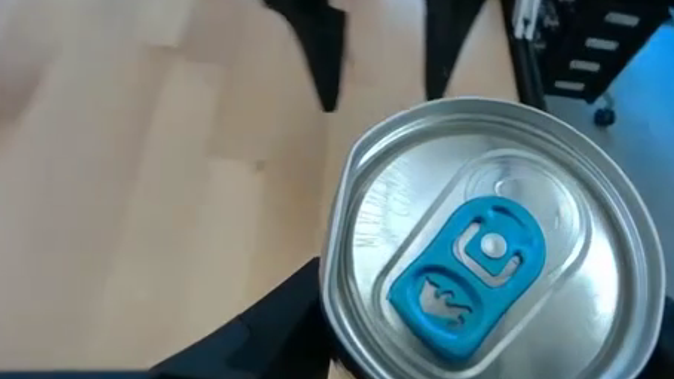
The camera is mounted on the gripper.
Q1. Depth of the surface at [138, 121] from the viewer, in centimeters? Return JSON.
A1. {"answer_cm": 40.8}

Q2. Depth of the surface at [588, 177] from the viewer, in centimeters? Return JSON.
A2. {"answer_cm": 8.4}

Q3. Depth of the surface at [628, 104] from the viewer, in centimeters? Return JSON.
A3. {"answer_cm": 160.3}

